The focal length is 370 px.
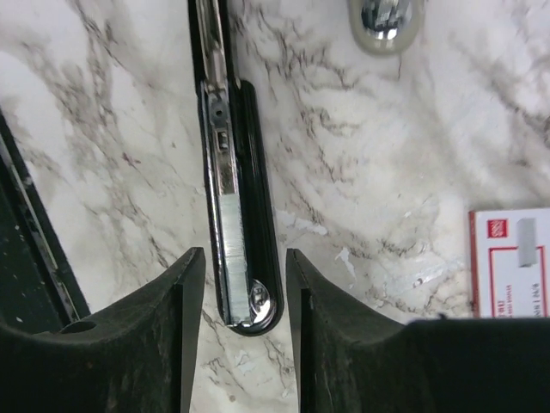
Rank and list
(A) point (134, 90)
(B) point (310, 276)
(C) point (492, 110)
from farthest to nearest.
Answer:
(A) point (134, 90), (C) point (492, 110), (B) point (310, 276)

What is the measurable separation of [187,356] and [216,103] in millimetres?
143

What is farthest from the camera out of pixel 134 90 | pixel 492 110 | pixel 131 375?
pixel 134 90

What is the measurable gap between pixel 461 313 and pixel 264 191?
5.28 inches

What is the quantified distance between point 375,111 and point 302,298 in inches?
6.32

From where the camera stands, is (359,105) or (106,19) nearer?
(359,105)

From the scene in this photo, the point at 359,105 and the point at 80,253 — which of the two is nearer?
the point at 359,105

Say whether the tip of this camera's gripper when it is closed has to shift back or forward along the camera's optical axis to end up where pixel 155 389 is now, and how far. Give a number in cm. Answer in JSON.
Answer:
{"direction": "back", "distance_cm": 7.3}

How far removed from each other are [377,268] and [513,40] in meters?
0.15

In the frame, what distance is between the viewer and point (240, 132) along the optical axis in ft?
0.70

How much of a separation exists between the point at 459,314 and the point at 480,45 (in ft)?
0.50

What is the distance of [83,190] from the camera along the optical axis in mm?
255

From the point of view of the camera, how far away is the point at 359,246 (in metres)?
0.23

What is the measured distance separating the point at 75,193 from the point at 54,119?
55 mm

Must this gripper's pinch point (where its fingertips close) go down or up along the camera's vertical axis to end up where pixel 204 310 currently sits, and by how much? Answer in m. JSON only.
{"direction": "down", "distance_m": 0.048}

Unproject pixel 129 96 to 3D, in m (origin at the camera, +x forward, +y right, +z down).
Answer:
(0.248, -0.099, -0.074)

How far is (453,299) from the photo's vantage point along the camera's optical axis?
218 millimetres

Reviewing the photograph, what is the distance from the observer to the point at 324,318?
0.08 meters

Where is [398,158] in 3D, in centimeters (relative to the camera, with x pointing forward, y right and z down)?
(22.2, 7.2, -2.8)

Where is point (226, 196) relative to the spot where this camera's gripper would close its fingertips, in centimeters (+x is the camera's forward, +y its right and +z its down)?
(5.8, -1.6, -2.5)

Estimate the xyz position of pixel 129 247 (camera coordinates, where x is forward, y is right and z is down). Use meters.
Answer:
(0.250, -0.099, 0.028)

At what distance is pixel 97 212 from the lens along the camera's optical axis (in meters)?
0.25

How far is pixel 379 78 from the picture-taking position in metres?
0.22

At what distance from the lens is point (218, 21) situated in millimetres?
212

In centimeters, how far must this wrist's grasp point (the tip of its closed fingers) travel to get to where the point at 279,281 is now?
8.5

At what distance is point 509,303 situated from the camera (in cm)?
20.4

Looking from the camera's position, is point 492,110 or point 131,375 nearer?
point 131,375
